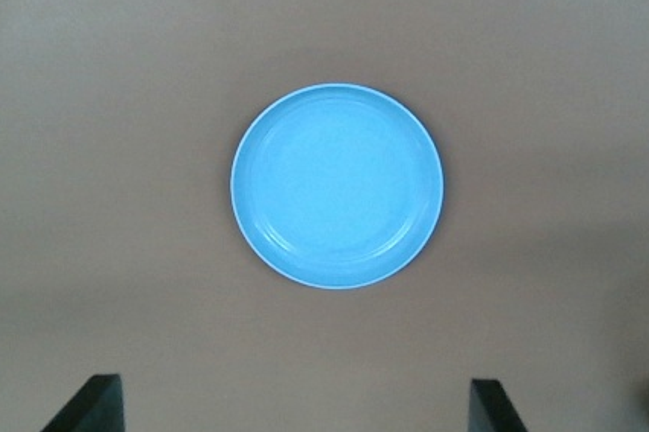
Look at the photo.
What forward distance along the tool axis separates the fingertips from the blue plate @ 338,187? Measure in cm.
41.0
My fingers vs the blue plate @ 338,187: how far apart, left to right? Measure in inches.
0.5 right
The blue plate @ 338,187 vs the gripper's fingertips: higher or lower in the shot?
higher
